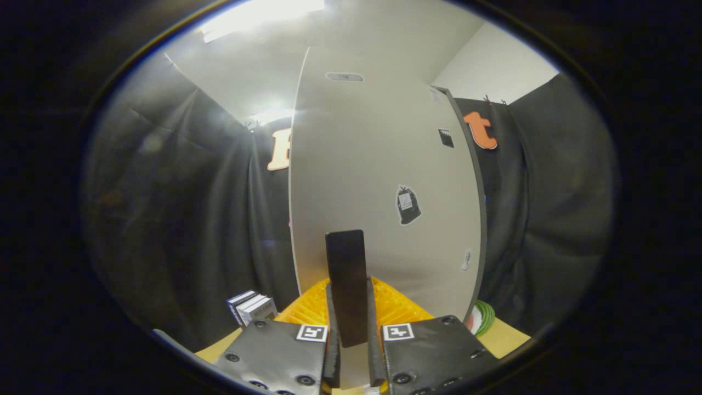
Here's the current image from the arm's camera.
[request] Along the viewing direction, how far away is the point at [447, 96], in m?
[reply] 0.345m
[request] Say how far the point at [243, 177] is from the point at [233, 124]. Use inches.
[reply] 15.7in
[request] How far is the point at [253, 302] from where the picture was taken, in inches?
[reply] 18.9in
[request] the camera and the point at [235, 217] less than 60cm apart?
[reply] no
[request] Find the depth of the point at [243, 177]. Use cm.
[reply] 90.3cm
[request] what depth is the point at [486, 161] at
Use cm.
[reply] 75.4cm
